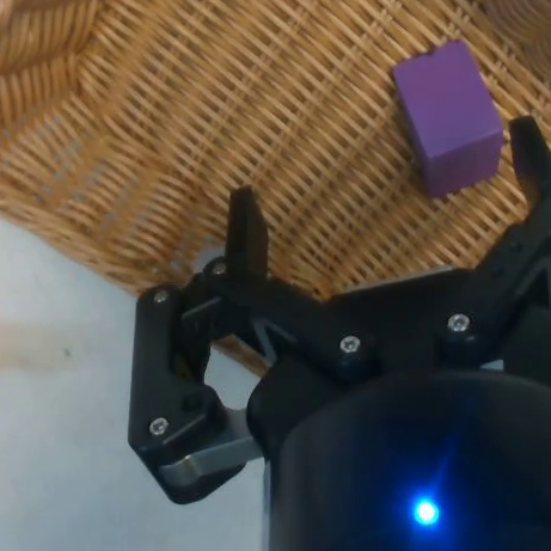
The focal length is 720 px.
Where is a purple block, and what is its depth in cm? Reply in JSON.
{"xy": [453, 115], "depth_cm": 26.8}
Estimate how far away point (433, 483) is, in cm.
10.3
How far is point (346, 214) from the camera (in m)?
0.311
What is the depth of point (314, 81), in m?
0.286
